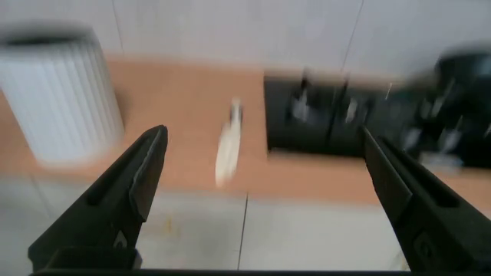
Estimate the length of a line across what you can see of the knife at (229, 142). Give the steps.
Physical size ~ 4.4 cm
Edge pixels: (218, 141), (239, 144)
Size in the image = sqrt((239 - 218)**2 + (144 - 141)**2) = 21 px
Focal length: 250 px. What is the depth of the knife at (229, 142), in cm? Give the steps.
Depth = focal length * physical size / size in the image = 250 * 4.4 / 21 = 52.4 cm
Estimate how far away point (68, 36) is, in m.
0.412
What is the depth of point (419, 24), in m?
0.789
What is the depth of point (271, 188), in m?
0.432
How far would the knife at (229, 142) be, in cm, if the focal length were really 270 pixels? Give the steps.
Depth = focal length * physical size / size in the image = 270 * 4.4 / 21 = 56.6 cm
